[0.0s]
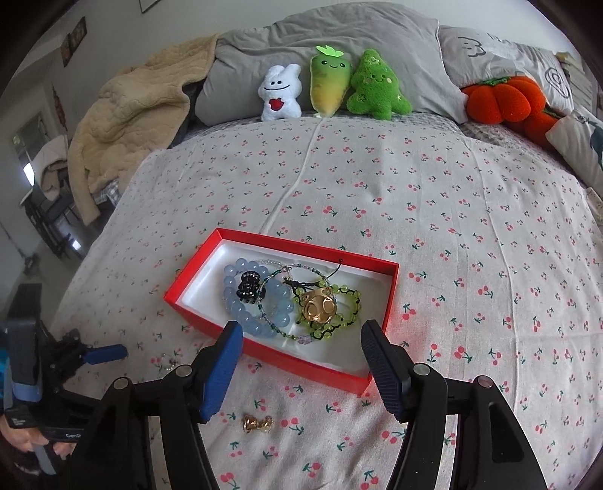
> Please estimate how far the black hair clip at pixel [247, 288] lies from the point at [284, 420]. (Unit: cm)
approx. 11.1 centimeters
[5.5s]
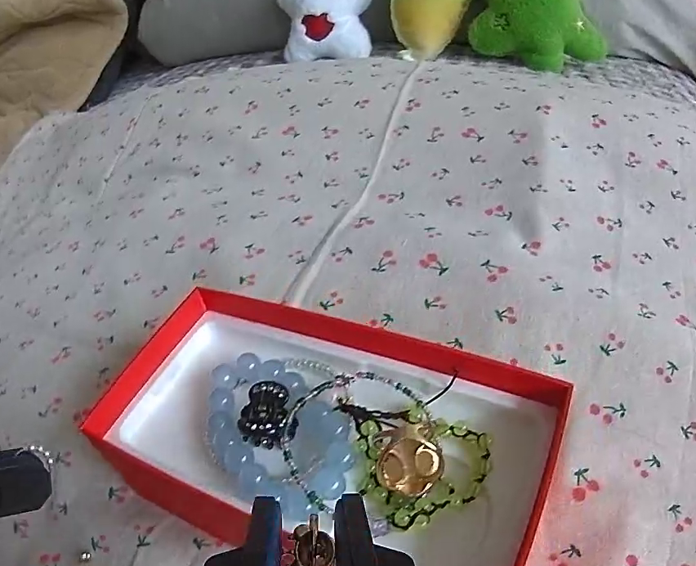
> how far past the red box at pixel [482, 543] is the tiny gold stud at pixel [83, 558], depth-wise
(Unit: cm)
approx. 3.9 centimeters
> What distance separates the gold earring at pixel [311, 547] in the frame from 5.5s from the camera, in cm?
approx. 11.2 centimeters
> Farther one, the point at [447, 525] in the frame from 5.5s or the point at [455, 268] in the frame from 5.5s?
the point at [455, 268] in the frame from 5.5s
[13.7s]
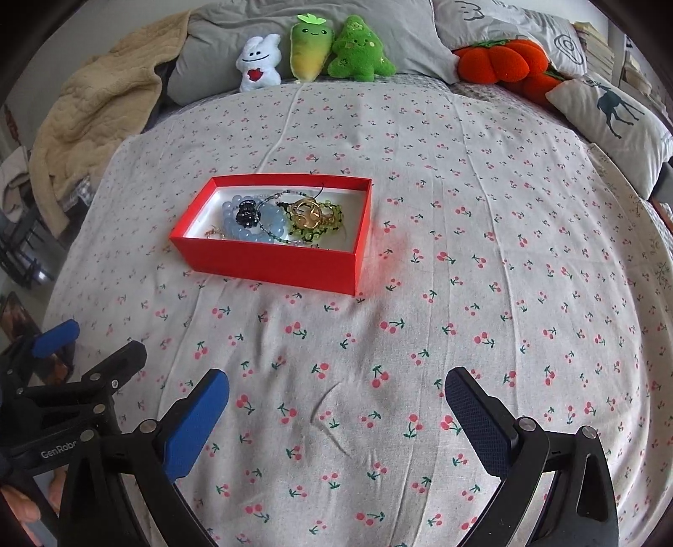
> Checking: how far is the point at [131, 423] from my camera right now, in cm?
approx. 16.6 centimeters
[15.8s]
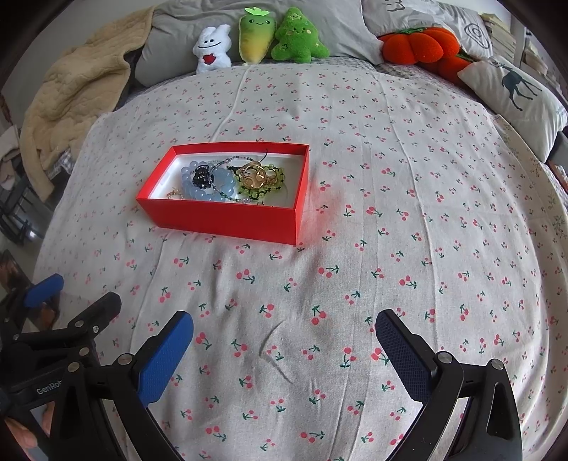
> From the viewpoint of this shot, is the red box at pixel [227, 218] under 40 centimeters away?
yep
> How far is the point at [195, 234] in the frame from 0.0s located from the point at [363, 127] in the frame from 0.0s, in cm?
approx. 34.3 centimeters
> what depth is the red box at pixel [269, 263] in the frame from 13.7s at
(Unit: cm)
approx. 20.8 centimeters
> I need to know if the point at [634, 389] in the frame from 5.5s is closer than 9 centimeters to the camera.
nope
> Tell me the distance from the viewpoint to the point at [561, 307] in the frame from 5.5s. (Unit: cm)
approx. 25.5 centimeters
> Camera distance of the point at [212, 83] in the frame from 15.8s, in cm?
approx. 36.9 centimeters
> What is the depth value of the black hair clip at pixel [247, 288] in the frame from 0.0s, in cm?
approx. 18.1 centimeters
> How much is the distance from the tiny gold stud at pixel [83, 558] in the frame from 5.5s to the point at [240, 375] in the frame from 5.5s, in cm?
approx. 11.9 centimeters
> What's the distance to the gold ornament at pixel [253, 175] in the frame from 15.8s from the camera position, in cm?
approx. 21.5 centimeters
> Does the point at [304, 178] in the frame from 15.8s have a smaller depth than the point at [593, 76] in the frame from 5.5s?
yep
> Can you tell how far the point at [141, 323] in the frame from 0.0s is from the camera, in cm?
approx. 22.4 centimeters
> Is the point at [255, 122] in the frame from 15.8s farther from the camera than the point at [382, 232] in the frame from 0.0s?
yep
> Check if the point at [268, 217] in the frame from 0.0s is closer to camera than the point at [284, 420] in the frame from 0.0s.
nope
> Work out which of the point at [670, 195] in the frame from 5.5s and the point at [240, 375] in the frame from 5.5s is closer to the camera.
the point at [240, 375] in the frame from 5.5s
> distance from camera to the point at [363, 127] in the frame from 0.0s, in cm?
approx. 36.3 centimeters
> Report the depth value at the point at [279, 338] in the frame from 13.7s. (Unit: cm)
approx. 20.9 centimeters
